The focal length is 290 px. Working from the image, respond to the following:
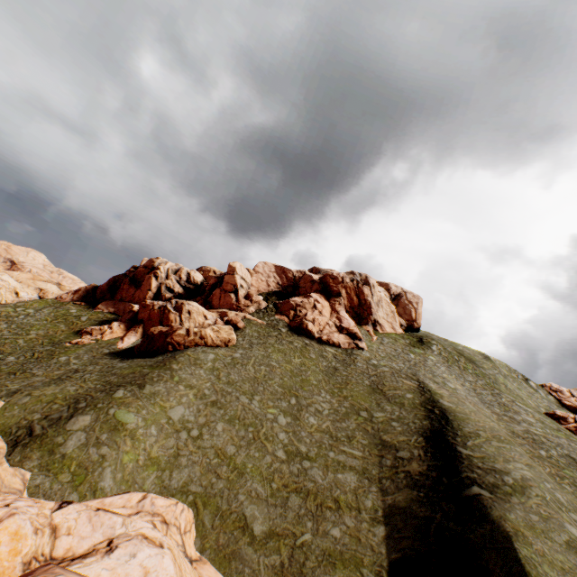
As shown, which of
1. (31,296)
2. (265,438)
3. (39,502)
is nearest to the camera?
(39,502)

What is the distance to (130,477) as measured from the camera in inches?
680

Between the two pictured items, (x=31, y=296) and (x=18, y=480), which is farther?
(x=31, y=296)

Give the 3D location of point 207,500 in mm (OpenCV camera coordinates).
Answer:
(-4864, 12798, 17391)

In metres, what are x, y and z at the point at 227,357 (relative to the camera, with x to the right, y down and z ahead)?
(-6.95, 7.87, 32.94)

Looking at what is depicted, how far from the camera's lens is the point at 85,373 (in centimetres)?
2644

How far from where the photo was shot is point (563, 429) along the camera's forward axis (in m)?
37.4

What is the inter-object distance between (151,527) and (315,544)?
29.6 feet

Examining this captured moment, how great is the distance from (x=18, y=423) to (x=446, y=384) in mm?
43919

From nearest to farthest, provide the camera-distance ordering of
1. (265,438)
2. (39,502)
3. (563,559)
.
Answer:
(39,502)
(563,559)
(265,438)

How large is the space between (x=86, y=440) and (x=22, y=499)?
8325 millimetres

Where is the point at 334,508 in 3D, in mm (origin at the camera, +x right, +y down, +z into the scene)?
(2823, 13614, 17891)

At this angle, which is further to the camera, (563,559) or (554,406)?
(554,406)

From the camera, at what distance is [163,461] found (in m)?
18.9

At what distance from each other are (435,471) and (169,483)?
17.5m

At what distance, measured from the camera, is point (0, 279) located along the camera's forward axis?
146 feet

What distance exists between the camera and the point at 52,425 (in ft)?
61.3

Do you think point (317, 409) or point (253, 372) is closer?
point (317, 409)

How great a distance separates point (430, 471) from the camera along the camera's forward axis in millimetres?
19938

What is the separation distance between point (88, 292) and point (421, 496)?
55.6 meters

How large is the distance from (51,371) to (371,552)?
29.8 m

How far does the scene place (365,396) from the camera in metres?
32.0

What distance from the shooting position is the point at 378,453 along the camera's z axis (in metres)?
23.1
